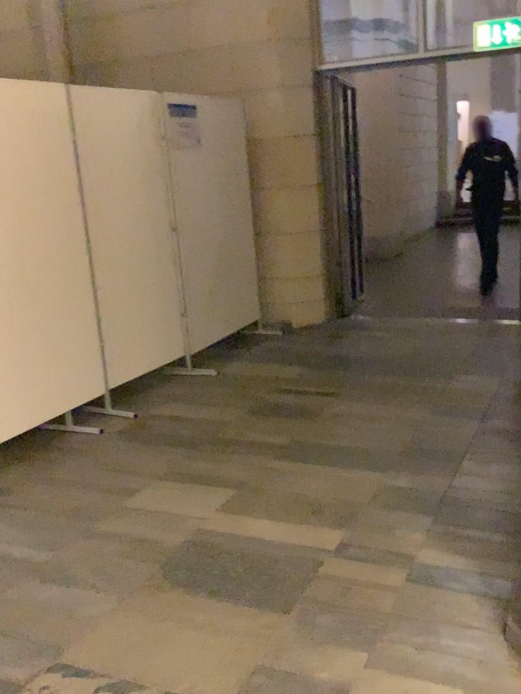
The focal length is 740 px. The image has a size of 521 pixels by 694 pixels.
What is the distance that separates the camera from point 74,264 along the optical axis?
170 inches

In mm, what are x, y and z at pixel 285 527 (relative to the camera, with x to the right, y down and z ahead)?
(102, 730, 2992)

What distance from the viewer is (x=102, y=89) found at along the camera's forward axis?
14.9ft

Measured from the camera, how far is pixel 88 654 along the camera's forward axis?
2.31 meters

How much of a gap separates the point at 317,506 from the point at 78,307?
2008mm

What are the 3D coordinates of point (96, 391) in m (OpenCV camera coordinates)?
(-1.00, 0.27, 4.55)

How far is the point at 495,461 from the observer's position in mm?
3420

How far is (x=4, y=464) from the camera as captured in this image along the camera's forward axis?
12.5 feet

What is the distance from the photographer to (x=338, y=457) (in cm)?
363

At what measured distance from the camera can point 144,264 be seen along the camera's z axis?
4993mm

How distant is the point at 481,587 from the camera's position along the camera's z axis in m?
2.47

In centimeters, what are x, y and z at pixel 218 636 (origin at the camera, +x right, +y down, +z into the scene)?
(-13, 91, 234)

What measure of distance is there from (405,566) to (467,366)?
2.46 metres

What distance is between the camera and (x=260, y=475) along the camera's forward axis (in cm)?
350

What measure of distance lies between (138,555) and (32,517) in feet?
2.11

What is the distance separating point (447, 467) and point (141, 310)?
2422 millimetres
